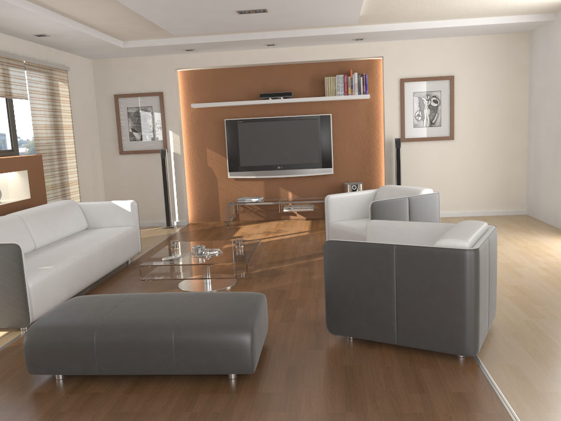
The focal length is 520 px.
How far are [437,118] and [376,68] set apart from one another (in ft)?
3.76

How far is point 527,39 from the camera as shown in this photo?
7.08 m

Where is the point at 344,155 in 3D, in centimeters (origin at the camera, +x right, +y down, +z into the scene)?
(95, -82, 779)

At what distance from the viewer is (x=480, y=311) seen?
2.90 m

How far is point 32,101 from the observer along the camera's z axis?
6.06 metres

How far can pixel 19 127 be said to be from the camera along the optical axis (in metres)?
6.25

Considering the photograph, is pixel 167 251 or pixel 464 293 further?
pixel 167 251

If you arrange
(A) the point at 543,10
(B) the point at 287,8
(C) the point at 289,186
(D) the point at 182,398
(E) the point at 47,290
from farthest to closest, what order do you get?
(C) the point at 289,186 → (A) the point at 543,10 → (B) the point at 287,8 → (E) the point at 47,290 → (D) the point at 182,398

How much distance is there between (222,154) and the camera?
7.96 meters

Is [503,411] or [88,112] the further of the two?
[88,112]

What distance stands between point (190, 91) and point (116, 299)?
5180mm

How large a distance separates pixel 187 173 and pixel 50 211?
302cm

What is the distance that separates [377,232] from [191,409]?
1.86 meters

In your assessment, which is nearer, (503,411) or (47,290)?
(503,411)

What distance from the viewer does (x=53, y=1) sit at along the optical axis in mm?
4712

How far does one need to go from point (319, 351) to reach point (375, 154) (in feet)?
16.4

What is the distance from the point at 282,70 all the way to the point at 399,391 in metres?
5.89

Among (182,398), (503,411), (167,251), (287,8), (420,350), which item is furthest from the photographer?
(287,8)

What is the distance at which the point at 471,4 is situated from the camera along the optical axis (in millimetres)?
5597

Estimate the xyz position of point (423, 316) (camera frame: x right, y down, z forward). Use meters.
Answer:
(0.82, 0.60, 2.97)

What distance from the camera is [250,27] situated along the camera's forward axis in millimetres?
5897

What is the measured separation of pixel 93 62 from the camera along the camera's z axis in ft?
25.2

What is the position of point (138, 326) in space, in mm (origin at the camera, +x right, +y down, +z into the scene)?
(-768, 628, 2829)
